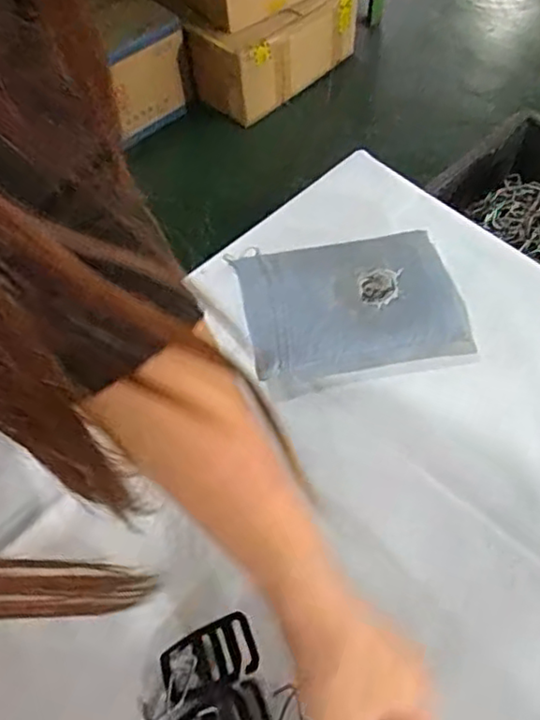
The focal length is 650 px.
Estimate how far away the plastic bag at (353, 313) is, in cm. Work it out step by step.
Opposite edges: (247, 332), (456, 285)
True span ≈ 17.2 cm
Span in the image = sqrt((456 - 247)^2 + (332 - 285)^2) = 214 px
Depth = focal length * true span / span in the image = 650 * 17.2 / 214 = 52.2 cm
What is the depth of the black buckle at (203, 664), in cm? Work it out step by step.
Opposite edges: (161, 677), (255, 640)
True span ≈ 6.0 cm
Span in the image = sqrt((255 - 161)^2 + (677 - 640)^2) = 101 px
Depth = focal length * true span / span in the image = 650 * 6.0 / 101 = 38.6 cm
